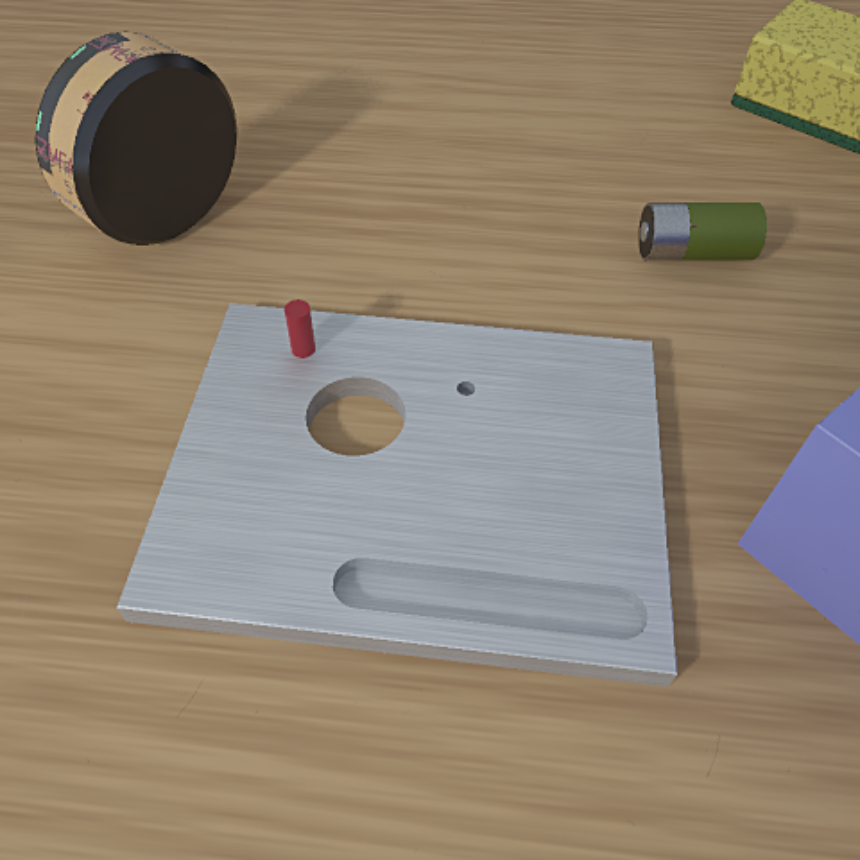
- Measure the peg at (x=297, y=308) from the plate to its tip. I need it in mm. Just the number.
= 23
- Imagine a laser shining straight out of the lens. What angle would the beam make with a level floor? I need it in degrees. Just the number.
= 53
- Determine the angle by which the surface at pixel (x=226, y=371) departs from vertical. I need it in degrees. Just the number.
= 90
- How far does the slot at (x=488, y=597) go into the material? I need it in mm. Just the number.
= 7
